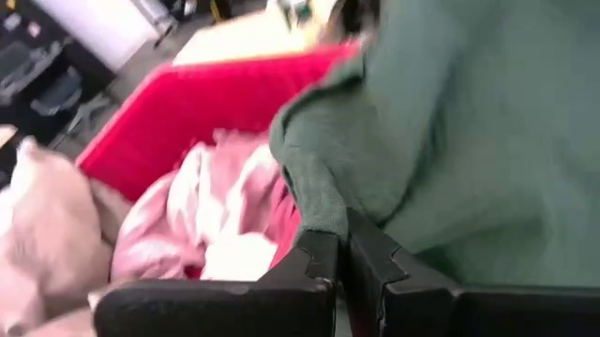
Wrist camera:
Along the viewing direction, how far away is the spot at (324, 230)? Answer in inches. 3.4 inches.
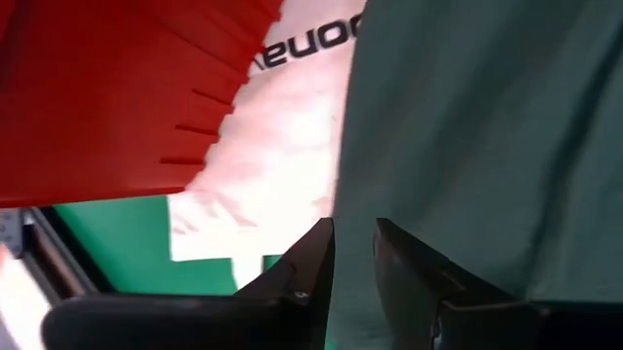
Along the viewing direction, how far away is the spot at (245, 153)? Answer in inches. 11.9 inches.
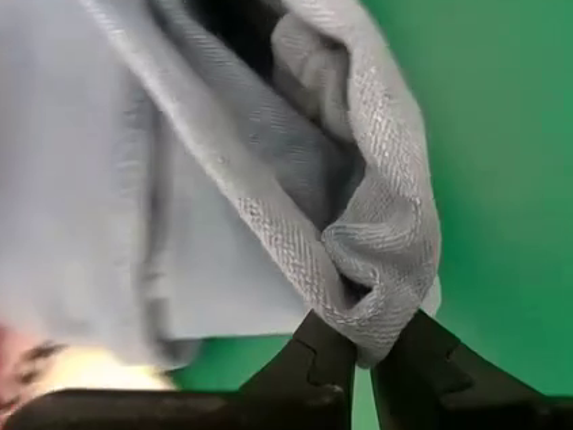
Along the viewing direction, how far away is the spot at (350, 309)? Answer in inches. 3.4 inches.
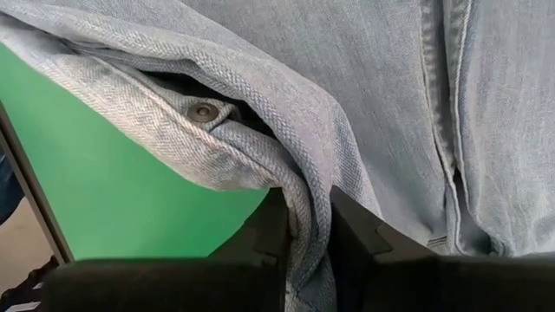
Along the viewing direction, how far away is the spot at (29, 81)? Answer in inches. 8.9 inches.
